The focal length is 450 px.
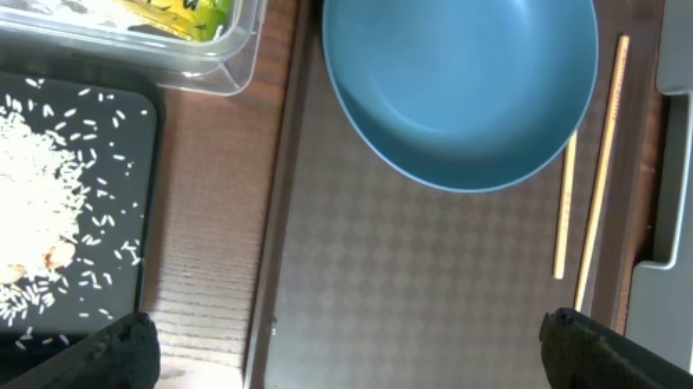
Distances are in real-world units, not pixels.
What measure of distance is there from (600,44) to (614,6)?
0.04 meters

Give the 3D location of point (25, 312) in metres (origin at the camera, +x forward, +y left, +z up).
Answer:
(0.277, 0.196, -0.072)

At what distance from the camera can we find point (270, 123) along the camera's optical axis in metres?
0.31

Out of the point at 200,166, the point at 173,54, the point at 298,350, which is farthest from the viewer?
the point at 298,350

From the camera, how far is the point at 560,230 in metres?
0.38

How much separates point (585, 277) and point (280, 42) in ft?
1.03

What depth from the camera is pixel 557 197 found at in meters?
0.38

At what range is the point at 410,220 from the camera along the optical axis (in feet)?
1.12

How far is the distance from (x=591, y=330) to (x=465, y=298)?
0.948 ft

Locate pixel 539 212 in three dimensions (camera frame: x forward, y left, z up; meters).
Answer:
(0.372, -0.160, -0.015)

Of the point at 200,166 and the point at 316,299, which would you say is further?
the point at 316,299

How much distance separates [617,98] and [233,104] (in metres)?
0.32

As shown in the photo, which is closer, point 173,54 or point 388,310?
point 173,54

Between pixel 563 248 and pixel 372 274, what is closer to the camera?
pixel 372 274

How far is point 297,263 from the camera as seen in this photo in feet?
1.05

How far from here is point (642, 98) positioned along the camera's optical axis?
0.39m

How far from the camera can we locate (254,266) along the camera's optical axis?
313 mm

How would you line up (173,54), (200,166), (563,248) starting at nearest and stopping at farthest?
(173,54)
(200,166)
(563,248)

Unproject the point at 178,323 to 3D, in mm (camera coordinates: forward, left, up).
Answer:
(303, 112, -86)

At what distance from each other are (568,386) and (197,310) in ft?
0.87

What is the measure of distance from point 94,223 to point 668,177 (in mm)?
447

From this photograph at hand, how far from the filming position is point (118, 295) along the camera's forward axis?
0.29 metres

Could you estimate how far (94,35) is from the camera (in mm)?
250
